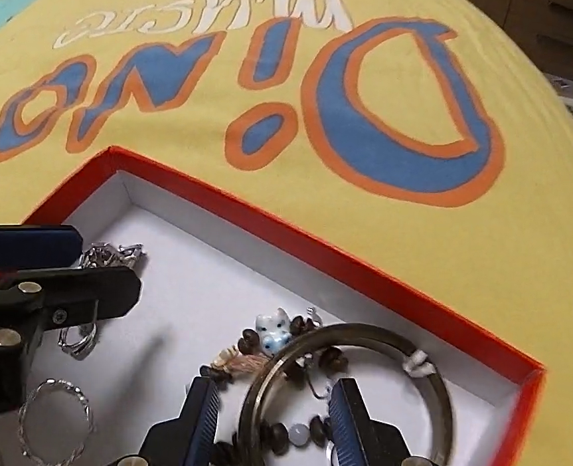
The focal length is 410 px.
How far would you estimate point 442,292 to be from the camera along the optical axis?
0.166 metres

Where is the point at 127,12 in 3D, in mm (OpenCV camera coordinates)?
(-163, -238, 366)

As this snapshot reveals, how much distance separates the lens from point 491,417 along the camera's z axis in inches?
4.99

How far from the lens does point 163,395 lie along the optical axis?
14.3 centimetres

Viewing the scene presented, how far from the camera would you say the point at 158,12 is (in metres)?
0.351

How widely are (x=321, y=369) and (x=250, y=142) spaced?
0.124 m

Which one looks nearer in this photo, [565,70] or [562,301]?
[562,301]

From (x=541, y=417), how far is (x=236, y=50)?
0.947 feet

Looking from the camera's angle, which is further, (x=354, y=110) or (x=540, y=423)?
(x=354, y=110)

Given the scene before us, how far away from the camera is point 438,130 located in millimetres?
230

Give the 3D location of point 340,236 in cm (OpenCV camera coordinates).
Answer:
(2.4, 0.2, 18.1)

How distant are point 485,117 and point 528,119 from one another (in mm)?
48

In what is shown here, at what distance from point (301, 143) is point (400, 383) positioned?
0.428ft

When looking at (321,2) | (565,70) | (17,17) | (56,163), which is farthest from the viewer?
(565,70)

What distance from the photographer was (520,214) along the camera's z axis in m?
0.196

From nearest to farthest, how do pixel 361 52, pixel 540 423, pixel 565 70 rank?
pixel 540 423
pixel 361 52
pixel 565 70

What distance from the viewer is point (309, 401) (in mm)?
139

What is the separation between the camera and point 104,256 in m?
0.178

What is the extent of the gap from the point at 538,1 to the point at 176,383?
64.32 inches

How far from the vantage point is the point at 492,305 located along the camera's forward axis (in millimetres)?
162

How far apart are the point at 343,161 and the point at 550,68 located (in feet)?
5.337

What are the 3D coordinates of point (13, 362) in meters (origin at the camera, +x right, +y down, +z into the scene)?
(-0.056, 0.025, 0.068)
